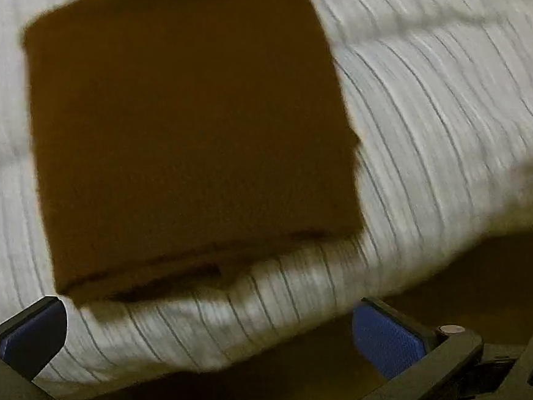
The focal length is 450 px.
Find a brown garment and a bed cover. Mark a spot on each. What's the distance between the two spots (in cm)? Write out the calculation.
Brown garment: pixel (194, 142), depth ≈ 28.5 cm
Bed cover: pixel (513, 51), depth ≈ 32.0 cm
Offset in the image plane ≈ 29.8 cm
Depth offset = 32.0 - 28.5 = 3.5 cm
Straight-line distance = sqrt(offset in the image plane^2 + depth offset^2) = sqrt(29.8^2 + 3.5^2) = 30.0 cm
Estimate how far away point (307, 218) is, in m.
0.260
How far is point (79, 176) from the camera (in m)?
0.291
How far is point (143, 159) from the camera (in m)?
0.286
